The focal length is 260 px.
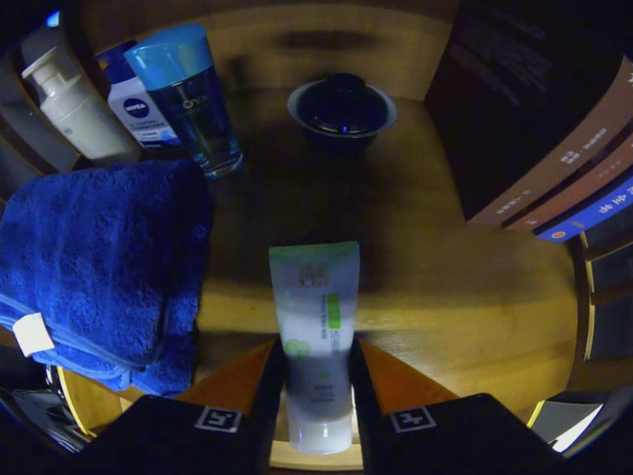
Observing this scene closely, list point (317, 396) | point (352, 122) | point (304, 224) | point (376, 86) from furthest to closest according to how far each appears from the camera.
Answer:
point (376, 86), point (304, 224), point (352, 122), point (317, 396)

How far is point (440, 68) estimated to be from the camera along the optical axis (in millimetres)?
176

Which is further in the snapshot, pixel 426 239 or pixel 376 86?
pixel 376 86

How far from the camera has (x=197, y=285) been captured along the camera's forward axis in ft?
0.510

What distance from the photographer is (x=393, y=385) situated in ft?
0.266

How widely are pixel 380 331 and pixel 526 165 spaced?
0.142 m

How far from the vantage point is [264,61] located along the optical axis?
0.648 feet

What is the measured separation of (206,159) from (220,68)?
14.0 centimetres

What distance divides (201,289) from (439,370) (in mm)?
169

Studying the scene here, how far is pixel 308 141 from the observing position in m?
0.208

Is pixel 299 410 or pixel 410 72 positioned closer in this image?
pixel 299 410

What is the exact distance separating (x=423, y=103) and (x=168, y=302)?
0.304 meters

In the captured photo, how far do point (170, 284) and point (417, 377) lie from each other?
13.5 centimetres

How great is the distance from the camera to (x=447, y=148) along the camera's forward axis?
19.9 centimetres

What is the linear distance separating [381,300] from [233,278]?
0.317 ft

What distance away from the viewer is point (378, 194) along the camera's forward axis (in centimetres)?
18.8

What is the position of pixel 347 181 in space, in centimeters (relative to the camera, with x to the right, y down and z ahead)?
(2.3, -4.9, 19.3)

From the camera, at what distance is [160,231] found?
0.120m

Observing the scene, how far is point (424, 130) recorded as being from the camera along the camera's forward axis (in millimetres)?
215

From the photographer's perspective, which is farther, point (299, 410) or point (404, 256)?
point (404, 256)

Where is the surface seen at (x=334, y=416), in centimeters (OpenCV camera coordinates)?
(0.9, 10.6, 10.6)

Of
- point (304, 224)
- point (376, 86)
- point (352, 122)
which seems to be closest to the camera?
point (352, 122)

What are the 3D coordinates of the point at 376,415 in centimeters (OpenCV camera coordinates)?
(1.9, 6.4, 6.2)
